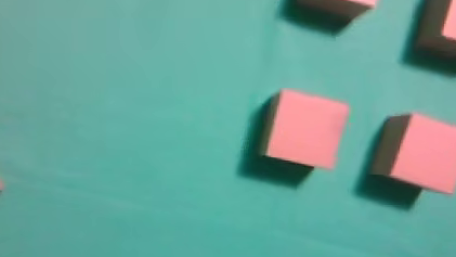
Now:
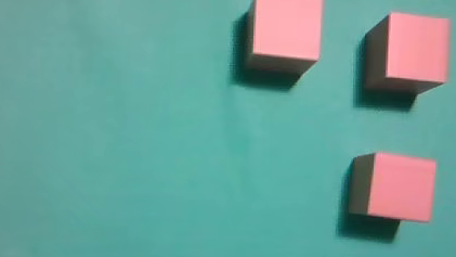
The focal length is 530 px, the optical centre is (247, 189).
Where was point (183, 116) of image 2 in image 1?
[222, 42]
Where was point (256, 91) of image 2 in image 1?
[301, 29]
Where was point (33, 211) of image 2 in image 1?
[56, 112]
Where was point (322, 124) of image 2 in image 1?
[363, 75]
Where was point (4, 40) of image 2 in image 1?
out of view
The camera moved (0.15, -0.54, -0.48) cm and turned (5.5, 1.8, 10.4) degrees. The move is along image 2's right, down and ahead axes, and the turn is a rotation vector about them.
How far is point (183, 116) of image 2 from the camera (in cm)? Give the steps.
Same point in image 1: (222, 42)
Lens distortion: small
With the camera's turn undone = (222, 42) rotated by (-5.5, -1.8, -10.4) degrees = (185, 103)
Disparity in y = 103 - 116 = -13 px
Pixels from centre = 103 - 189 = -86 px
Depth = (focal length * move down - pixels from centre * move ahead) / disparity = (530 * (-0.54) - (-86) * (-0.48)) / (-13) = (-286.2 - 41.28) / (-13) = -327.48 / (-13) = 25.2 cm
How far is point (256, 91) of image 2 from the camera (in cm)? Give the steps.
Same point in image 1: (301, 29)
Lens distortion: small
With the camera's turn undone = (301, 29) rotated by (-5.5, -1.8, -10.4) degrees = (259, 78)
Disparity in y = 78 - 91 = -13 px
Pixels from centre = 78 - 189 = -111 px
Depth = (focal length * move down - pixels from centre * move ahead) / disparity = (530 * (-0.54) - (-111) * (-0.48)) / (-13) = (-286.2 - 53.28) / (-13) = -339.48 / (-13) = 26.1 cm
